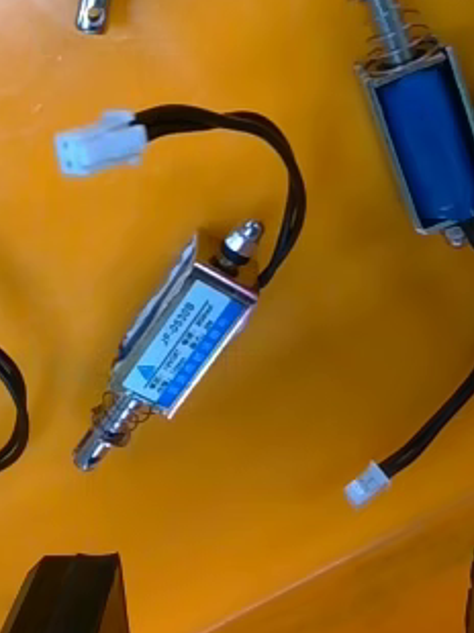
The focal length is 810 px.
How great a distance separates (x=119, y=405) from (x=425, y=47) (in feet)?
0.28

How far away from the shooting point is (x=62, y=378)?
0.537 feet

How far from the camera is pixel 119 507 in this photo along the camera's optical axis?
0.586 feet

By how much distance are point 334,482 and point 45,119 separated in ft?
0.31

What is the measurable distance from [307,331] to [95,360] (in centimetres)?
4.2

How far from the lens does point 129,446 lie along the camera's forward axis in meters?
0.17

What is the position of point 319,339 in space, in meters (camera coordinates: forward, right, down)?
(0.160, 0.016, 0.004)

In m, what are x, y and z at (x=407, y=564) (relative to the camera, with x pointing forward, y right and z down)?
(0.176, 0.036, 0.052)

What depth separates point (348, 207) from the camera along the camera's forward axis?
0.15 metres

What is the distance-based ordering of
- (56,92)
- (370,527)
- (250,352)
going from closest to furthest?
(56,92) → (250,352) → (370,527)

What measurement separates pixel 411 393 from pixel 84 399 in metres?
0.07

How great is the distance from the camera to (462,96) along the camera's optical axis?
0.410 feet

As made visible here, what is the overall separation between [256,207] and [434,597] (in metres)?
0.09

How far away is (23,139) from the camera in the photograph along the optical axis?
141mm

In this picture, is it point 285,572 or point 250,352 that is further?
point 285,572

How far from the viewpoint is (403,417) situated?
6.62 inches

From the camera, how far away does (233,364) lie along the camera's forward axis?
0.16m

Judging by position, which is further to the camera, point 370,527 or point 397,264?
point 370,527

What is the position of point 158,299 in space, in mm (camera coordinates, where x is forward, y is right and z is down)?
(152, -14, -4)

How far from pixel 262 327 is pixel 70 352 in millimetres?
37

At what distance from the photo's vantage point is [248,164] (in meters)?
0.14

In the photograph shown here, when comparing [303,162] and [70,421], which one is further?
[70,421]

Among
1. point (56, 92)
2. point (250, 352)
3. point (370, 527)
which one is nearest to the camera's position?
point (56, 92)
